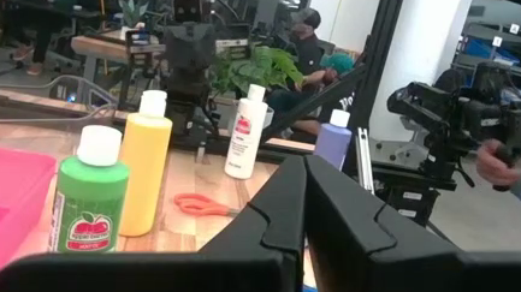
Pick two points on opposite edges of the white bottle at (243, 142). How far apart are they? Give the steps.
Real size ~ 16.3 cm
Edge pixels: (236, 177), (257, 85)
Size in the image = sqrt((257 - 236)**2 + (177 - 85)**2) = 94 px
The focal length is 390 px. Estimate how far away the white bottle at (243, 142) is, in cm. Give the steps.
Depth = focal length * real size / size in the image = 390 * 16.3 / 94 = 67.6 cm
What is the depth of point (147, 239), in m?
0.454
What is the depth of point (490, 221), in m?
3.170
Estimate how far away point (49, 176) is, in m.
0.427
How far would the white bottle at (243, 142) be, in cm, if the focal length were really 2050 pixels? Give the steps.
Depth = focal length * real size / size in the image = 2050 * 16.3 / 94 = 355.5 cm
